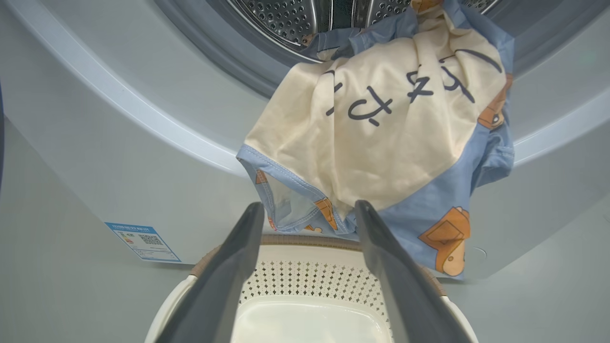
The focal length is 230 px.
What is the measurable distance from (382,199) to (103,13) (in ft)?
0.742

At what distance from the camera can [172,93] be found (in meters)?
0.176

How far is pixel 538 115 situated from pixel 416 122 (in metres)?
0.130

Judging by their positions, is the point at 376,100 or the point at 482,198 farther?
the point at 482,198

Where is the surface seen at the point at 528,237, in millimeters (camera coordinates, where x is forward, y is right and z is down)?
(285, 284, 70)

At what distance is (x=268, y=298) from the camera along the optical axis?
0.369m

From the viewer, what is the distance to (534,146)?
20.3 cm

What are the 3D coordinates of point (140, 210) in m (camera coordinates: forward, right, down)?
(0.278, -0.200, 0.034)

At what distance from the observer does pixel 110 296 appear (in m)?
0.346

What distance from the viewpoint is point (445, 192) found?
14.6 centimetres

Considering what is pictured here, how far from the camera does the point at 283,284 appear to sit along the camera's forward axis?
36.2cm

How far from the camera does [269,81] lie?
0.567 ft

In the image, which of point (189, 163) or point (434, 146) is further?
point (189, 163)

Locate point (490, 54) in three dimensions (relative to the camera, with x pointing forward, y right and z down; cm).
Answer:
(14.8, 12.2, -8.5)

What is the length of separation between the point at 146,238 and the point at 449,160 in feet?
1.248

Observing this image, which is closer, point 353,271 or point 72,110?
point 72,110

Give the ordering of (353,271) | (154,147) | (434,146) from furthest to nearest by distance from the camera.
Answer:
(353,271), (154,147), (434,146)

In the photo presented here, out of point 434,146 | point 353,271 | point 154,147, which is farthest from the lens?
point 353,271

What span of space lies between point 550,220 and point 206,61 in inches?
15.33

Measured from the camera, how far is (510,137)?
0.517ft

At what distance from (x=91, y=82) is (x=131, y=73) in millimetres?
29

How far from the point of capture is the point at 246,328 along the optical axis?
0.344 meters

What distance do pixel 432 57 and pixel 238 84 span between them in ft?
0.452
